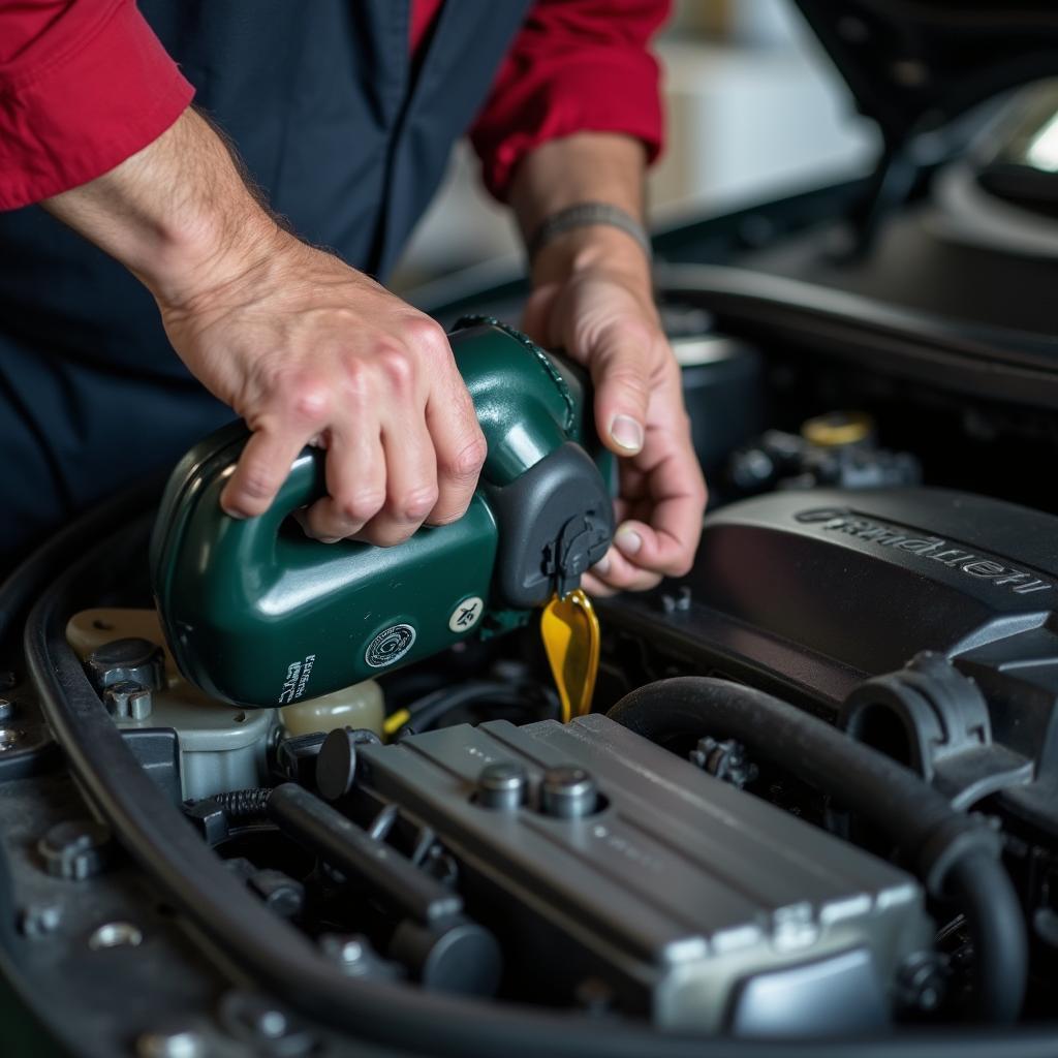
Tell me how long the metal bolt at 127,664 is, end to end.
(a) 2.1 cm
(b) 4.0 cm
b

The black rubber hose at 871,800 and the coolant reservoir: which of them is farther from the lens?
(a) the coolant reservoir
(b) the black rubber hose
a

